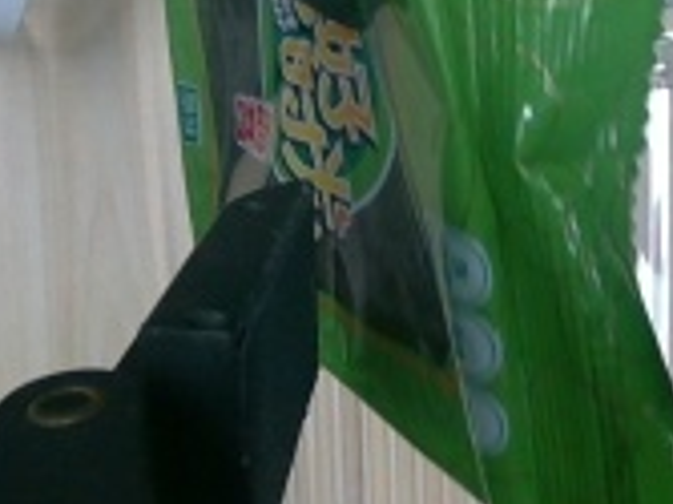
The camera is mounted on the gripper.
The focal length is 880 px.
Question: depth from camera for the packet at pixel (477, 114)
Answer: approximately 10.6 centimetres

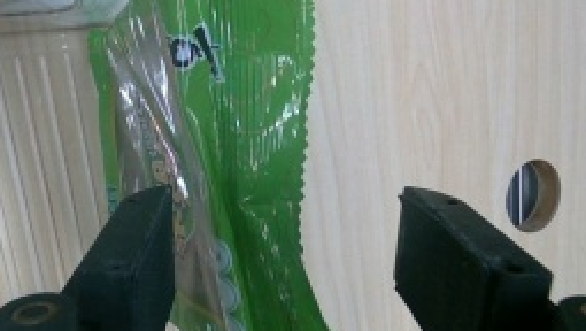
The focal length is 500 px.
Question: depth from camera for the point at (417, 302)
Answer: approximately 9.8 centimetres

